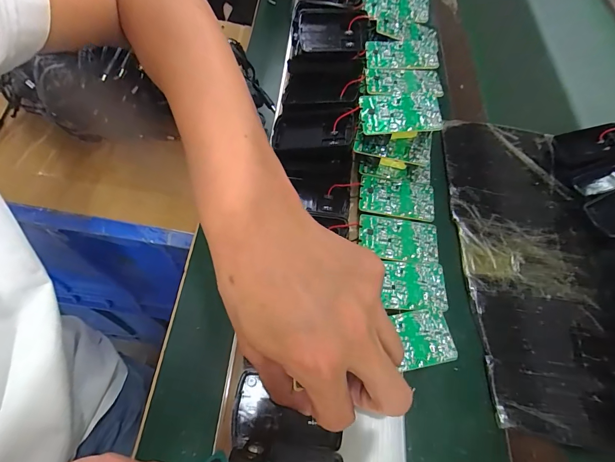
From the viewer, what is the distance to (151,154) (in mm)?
410

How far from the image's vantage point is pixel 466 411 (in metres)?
0.29

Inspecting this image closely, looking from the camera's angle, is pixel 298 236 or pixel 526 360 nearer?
pixel 298 236

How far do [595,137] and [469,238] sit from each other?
201 mm

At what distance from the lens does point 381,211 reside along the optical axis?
0.938ft

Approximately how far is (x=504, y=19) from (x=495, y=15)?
0.02 meters

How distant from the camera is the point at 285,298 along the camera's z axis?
0.17 metres

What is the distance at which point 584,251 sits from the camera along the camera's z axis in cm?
36.3

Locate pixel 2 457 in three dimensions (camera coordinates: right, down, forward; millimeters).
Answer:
(-242, 179, 272)

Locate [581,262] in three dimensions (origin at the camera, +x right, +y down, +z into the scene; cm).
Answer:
(28.5, 3.3, 35.7)

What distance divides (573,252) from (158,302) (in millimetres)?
614

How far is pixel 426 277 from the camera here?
25.9cm

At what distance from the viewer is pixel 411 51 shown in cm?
30.8

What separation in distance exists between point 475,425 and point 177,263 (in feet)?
1.16

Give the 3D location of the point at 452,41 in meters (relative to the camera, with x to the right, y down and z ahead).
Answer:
(0.239, -0.312, 0.566)

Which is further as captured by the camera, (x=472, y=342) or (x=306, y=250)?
(x=472, y=342)

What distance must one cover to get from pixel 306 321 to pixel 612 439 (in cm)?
30.5

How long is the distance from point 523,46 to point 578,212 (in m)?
0.39

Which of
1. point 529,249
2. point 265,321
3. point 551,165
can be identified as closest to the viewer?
point 265,321

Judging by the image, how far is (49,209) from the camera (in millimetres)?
360

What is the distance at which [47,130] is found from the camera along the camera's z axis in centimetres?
41.1

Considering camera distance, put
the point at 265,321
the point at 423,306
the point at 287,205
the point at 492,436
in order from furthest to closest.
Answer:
the point at 492,436, the point at 423,306, the point at 287,205, the point at 265,321

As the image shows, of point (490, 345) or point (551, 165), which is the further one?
point (551, 165)
